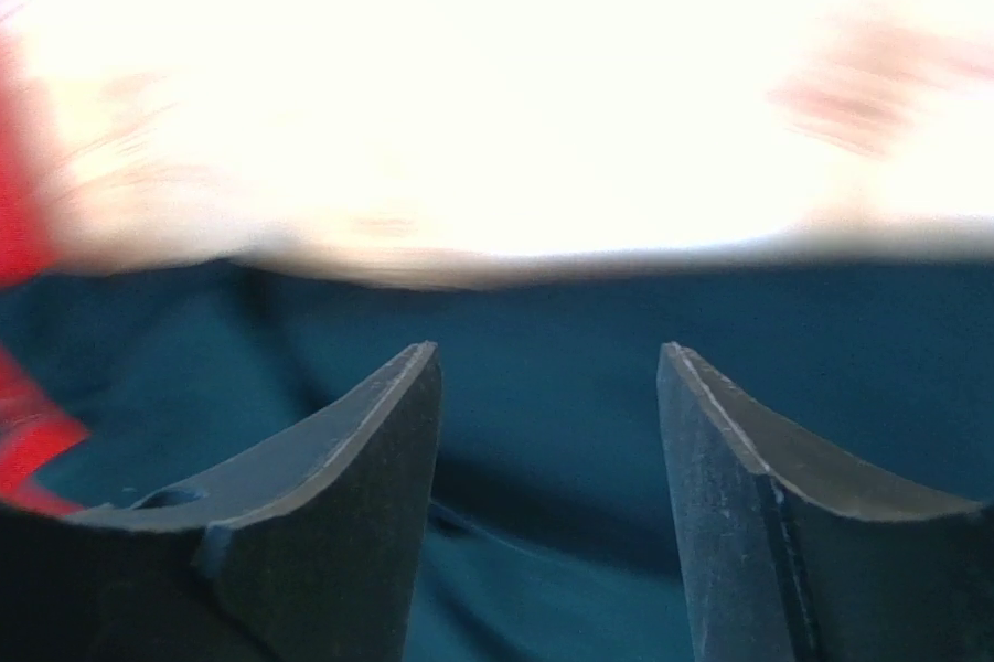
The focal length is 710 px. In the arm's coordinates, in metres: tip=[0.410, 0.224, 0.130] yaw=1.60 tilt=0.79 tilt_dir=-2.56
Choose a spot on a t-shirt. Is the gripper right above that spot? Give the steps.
T-shirt: pixel (915, 360)
Going straight down, the gripper lands at: (705, 258)
Gap right in the picture ≈ 0.067 m
Gap up in the picture ≈ -0.026 m
Picture right, in the arm's axes = (cos(yaw), sin(yaw)) = (cos(1.60), sin(1.60)) = (-0.029, 1.000)
Picture up, in the arm's axes = (-sin(yaw), cos(yaw)) = (-1.000, -0.029)
Move = gap right × picture right + gap up × picture up = 0.067 × (-0.029, 1.000) + (-0.026) × (-1.000, -0.029) = (0.024, 0.068) m
New position = tip + move = (0.410, 0.224) + (0.024, 0.068) = (0.434, 0.292) m
Length of the move = √(0.024² + 0.068²) = 0.072 m
Lined up (within 0.02 m)? 0.072 ≥ 0.02, so no
